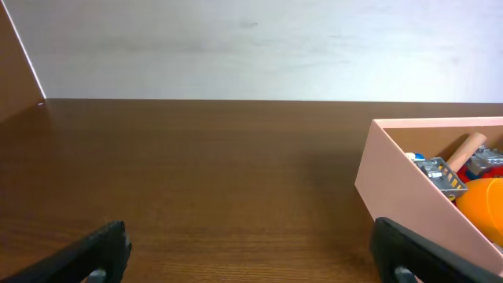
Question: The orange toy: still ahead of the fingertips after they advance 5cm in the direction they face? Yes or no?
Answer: Yes

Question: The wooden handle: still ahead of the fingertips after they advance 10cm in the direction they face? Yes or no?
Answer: Yes

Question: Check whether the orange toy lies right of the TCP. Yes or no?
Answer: Yes

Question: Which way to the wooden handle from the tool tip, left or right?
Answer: right

